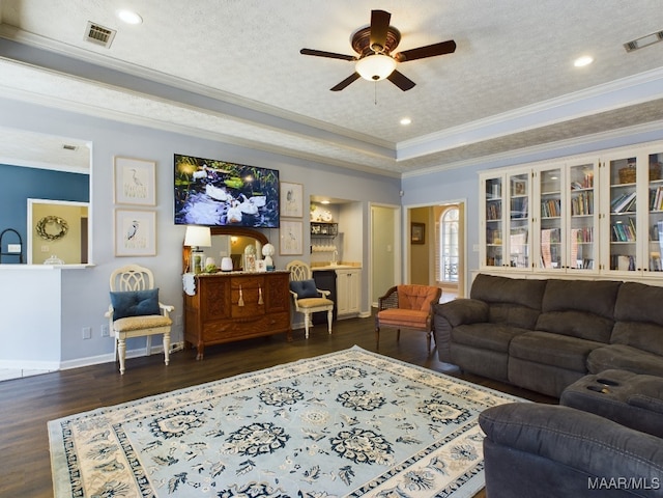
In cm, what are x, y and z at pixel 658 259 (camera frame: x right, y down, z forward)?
(380, 13, 417)

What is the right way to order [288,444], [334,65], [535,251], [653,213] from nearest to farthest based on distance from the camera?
1. [288,444]
2. [334,65]
3. [653,213]
4. [535,251]

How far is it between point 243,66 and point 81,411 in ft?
10.7

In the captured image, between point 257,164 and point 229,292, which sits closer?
point 229,292

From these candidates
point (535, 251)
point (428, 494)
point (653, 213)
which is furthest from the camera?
point (535, 251)

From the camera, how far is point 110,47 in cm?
310

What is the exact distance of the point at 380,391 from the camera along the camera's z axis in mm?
3137

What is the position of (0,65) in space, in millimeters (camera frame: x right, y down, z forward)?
(-2715, -1500, 2945)

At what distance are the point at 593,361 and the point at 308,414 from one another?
7.16 feet

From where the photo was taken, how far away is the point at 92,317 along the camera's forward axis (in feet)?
13.1

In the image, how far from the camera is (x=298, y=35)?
116 inches

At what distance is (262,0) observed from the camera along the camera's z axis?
8.25 ft

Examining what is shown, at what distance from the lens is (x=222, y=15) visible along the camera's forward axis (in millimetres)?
2662

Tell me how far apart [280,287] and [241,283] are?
1.92ft

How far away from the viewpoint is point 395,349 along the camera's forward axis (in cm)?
454

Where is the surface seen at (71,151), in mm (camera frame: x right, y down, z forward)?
(-3874, -1446, 5359)

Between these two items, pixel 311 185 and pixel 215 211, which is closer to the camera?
pixel 215 211

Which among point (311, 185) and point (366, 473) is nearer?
point (366, 473)

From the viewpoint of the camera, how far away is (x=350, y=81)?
3162mm

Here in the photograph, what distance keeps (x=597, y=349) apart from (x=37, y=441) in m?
4.10

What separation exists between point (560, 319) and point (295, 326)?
3.59 metres

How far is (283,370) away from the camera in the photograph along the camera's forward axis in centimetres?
370

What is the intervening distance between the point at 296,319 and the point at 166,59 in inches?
152
